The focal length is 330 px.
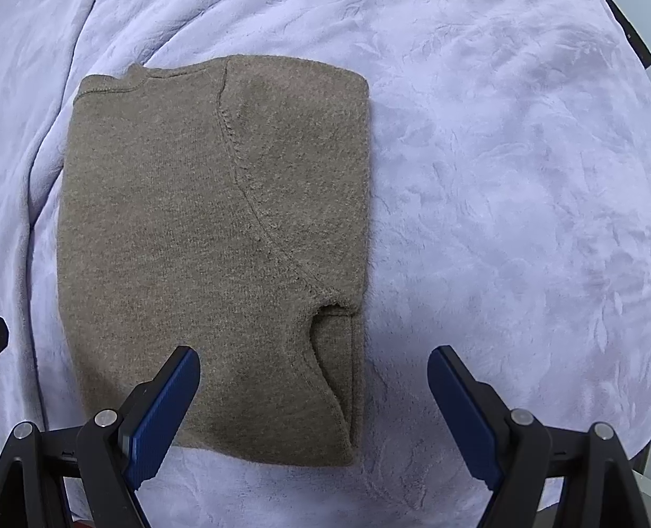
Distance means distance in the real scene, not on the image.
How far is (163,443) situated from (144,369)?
10.0cm

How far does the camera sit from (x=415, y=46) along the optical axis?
0.640 feet

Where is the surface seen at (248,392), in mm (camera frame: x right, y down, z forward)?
(-39, 65, 153)

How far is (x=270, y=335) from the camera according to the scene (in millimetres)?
155

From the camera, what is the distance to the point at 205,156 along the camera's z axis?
0.18 metres

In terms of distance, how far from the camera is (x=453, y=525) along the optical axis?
14.5 centimetres

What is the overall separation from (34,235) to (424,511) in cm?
38.2

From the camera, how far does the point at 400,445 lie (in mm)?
159

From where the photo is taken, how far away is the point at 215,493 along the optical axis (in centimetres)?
15.8

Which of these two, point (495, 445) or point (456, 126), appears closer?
point (495, 445)

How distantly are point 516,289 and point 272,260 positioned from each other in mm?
143

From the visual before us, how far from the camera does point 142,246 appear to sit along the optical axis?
0.561 feet

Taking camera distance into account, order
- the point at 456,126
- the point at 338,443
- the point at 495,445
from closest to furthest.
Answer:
the point at 495,445
the point at 338,443
the point at 456,126

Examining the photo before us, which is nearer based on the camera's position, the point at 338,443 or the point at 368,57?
the point at 338,443

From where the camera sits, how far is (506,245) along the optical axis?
17.6 cm

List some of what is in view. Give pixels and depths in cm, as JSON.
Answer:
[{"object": "folded brown sweater", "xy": [214, 247], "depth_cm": 16.6}, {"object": "soft lavender blanket", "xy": [505, 166], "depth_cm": 18.2}]

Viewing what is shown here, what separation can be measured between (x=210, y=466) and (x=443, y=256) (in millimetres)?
187

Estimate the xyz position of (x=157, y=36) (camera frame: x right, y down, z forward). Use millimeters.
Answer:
(-150, -208, 213)
